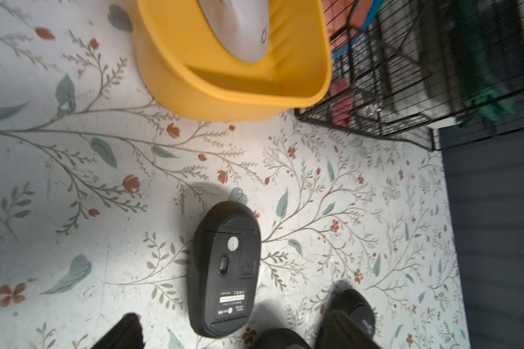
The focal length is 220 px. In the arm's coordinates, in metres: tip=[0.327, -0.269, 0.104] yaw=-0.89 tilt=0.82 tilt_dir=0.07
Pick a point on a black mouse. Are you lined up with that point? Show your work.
Black mouse: at (226, 242)
Going straight down, the gripper lands at: (170, 286)
Offset right in the picture ≈ 0.029 m
Offset up in the picture ≈ 0.031 m
Picture right, in the arm's axes = (cos(yaw), sin(yaw)) = (cos(-0.89), sin(-0.89)) = (0.629, -0.777)
Picture up, in the arm's axes = (-sin(yaw), cos(yaw)) = (0.777, 0.629)
Move = offset right · picture right + offset up · picture up = 0.029 · (0.629, -0.777) + 0.031 · (0.777, 0.629) = (0.042, -0.003) m
New position = tip + move = (0.327, -0.269) + (0.042, -0.003) = (0.369, -0.272) m
Length of the move = √(0.042² + (-0.003)²) = 0.042 m
Lined up (within 0.02 m)? 0.042 ≥ 0.02, so no
